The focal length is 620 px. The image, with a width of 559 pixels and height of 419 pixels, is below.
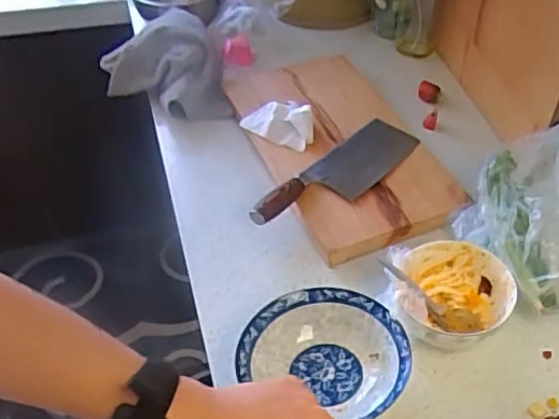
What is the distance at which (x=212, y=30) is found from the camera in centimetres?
127.4

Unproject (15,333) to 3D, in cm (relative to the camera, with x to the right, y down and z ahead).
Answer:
(-15.7, 7.8, 40.9)

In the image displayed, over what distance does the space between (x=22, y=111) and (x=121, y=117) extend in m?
0.210

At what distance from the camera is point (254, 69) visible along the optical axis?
4.059ft

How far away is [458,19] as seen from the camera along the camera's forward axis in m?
1.194

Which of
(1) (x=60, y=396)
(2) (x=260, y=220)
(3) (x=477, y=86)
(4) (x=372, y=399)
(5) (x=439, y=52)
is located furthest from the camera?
(5) (x=439, y=52)

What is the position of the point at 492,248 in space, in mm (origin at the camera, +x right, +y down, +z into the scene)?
(289, 50, 814)

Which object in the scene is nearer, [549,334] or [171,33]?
[549,334]

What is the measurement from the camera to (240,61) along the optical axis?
126.5 centimetres

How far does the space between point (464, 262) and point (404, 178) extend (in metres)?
0.193

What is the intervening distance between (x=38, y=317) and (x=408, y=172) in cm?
66.2

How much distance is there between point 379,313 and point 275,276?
0.603ft

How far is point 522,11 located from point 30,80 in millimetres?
1065

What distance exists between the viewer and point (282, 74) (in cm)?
117.9

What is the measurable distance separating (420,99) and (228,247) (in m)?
0.469

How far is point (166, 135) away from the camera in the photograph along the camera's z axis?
3.761 feet

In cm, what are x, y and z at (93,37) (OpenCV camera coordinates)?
(-37.4, -34.9, 148.7)

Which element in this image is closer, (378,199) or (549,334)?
(549,334)

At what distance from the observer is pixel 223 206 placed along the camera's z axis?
1.005 metres

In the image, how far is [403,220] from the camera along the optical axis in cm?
90.5

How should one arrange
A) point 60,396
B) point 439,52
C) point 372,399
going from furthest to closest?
1. point 439,52
2. point 372,399
3. point 60,396

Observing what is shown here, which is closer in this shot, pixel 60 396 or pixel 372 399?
pixel 60 396

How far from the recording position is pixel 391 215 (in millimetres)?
913
